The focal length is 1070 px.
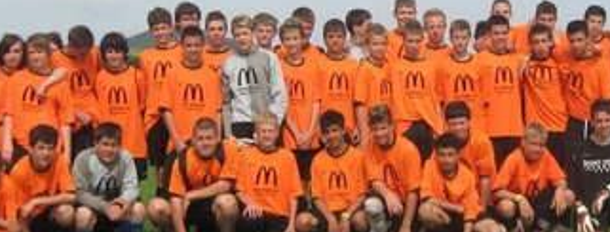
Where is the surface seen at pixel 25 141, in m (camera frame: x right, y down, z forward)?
(-2.13, 0.20, 8.35)

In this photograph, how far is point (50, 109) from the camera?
27.5 feet

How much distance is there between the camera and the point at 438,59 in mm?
8956

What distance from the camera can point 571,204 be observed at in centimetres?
815

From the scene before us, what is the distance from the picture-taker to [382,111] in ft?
25.9

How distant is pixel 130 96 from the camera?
8795mm

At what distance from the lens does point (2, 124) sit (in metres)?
8.17

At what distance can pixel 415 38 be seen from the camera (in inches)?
340

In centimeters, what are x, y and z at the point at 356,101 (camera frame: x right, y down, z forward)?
(42, -12, 879)

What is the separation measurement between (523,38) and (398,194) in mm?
3112

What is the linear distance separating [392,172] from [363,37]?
1.72m

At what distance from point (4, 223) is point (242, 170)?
1732mm

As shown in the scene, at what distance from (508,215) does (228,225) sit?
82.4 inches

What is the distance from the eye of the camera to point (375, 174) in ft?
26.2

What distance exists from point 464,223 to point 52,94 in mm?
3309

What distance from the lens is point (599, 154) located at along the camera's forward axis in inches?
328

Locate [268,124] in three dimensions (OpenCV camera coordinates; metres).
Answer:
(-0.27, 0.06, 8.03)

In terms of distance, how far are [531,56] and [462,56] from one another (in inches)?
24.7
